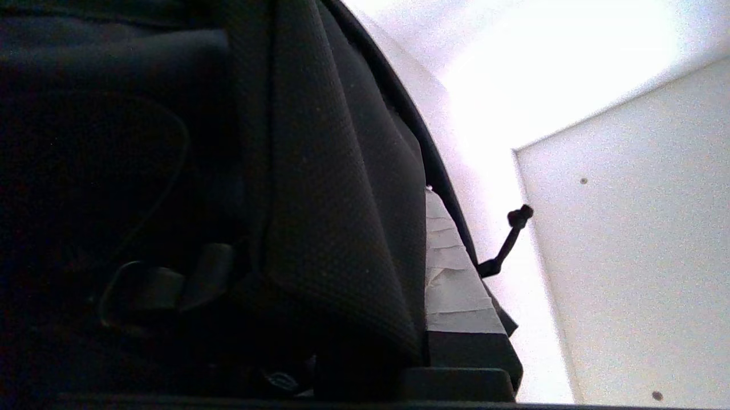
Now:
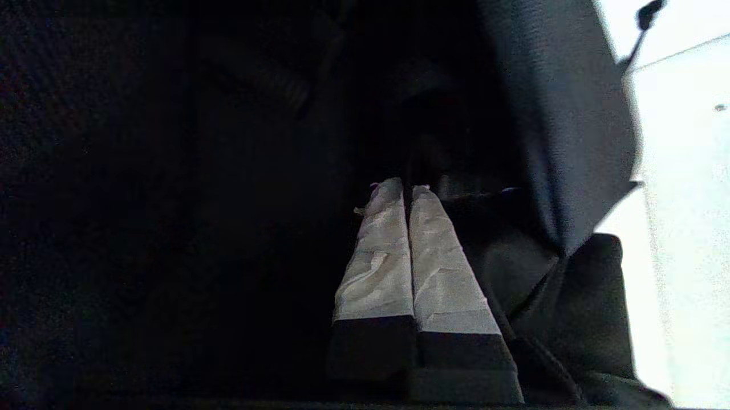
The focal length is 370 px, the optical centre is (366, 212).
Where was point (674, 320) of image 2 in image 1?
[588, 369]
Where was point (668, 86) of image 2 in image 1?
[549, 166]
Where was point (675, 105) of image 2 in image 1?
[557, 182]
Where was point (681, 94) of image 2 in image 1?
[560, 172]
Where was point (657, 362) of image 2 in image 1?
out of view
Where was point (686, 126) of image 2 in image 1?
[568, 199]
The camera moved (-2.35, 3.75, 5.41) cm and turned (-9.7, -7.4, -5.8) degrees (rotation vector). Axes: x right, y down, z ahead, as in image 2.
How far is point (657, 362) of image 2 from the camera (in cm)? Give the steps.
Same point in image 1: out of view, so can't triangulate
Estimated depth: about 39.7 cm
